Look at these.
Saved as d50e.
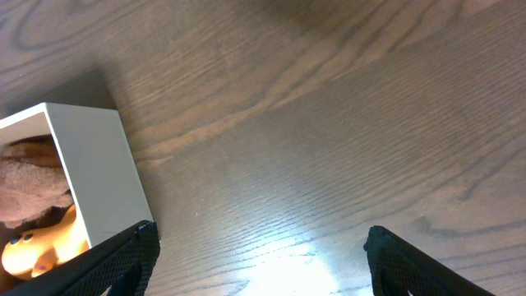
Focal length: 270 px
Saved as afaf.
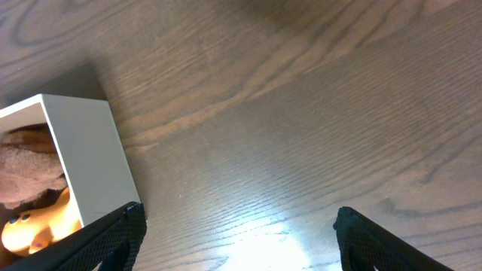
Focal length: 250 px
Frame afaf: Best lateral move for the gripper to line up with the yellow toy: left.
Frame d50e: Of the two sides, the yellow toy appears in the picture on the left.
